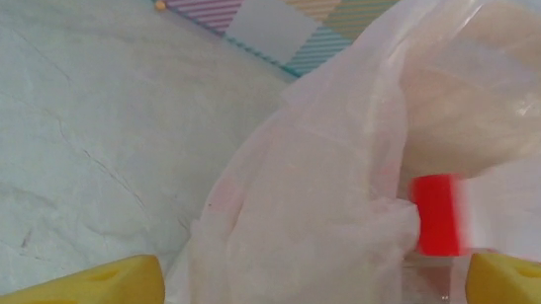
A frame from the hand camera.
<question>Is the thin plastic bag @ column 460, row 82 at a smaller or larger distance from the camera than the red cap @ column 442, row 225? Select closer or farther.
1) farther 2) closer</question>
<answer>1</answer>
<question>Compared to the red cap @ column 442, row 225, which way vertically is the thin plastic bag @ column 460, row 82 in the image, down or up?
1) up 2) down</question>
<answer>1</answer>
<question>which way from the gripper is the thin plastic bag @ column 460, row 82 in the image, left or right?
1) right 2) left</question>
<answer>1</answer>
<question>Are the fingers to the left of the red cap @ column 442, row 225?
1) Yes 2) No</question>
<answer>1</answer>
